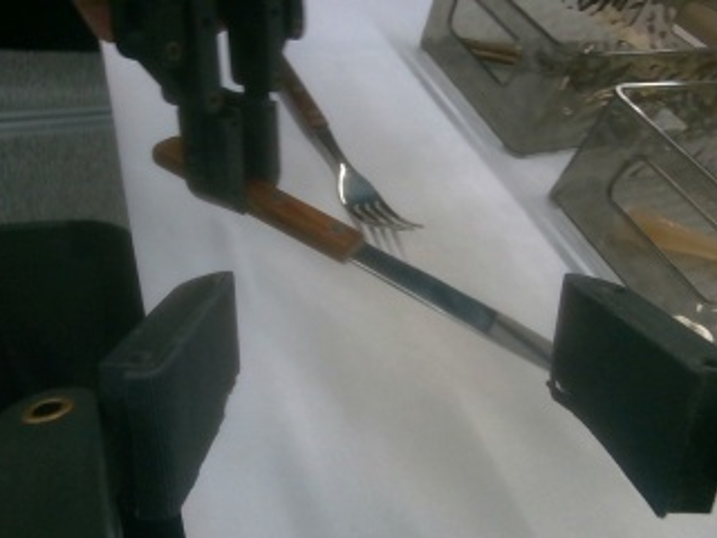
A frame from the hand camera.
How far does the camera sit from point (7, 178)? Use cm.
104.1 cm
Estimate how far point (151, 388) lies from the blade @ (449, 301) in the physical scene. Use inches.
5.5 in
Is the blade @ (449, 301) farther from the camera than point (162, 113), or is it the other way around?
point (162, 113)
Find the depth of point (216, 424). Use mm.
86 mm
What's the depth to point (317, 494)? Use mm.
176 mm
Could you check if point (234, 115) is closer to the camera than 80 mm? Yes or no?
no
